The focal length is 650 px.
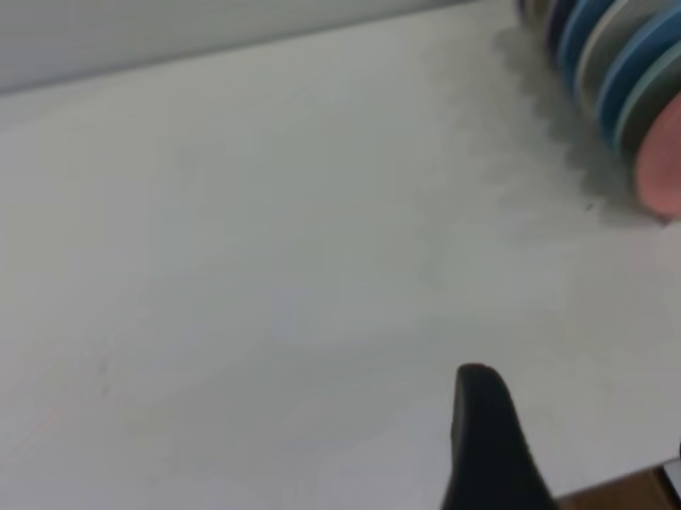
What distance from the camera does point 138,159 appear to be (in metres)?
0.628

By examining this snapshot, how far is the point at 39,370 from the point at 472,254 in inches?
14.59

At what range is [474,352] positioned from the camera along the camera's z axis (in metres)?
0.538

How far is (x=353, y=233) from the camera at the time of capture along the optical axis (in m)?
0.593

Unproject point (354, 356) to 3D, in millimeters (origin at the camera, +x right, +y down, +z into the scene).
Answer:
(6, 78, 531)

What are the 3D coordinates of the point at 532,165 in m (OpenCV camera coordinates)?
(0.181, -0.094, 0.640)

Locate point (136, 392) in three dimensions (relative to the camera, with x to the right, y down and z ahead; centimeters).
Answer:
(-16.3, 10.2, 50.7)

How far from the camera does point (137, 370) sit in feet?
1.694

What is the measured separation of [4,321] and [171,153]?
8.38 inches

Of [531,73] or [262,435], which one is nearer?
[262,435]

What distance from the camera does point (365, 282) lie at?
56.6 cm

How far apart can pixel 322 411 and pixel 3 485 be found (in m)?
0.232

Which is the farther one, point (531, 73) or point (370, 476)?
point (531, 73)

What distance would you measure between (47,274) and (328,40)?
38.0cm

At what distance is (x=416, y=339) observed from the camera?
0.541 m

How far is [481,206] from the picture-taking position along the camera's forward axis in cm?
61.5

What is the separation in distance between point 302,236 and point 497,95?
10.40 inches

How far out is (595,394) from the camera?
51.8cm

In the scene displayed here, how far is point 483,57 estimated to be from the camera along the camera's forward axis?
2.333 ft

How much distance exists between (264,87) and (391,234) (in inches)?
8.59
